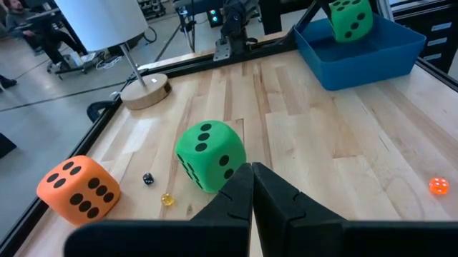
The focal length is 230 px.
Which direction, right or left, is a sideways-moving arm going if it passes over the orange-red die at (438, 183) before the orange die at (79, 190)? left
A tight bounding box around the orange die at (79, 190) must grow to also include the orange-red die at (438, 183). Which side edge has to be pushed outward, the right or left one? right
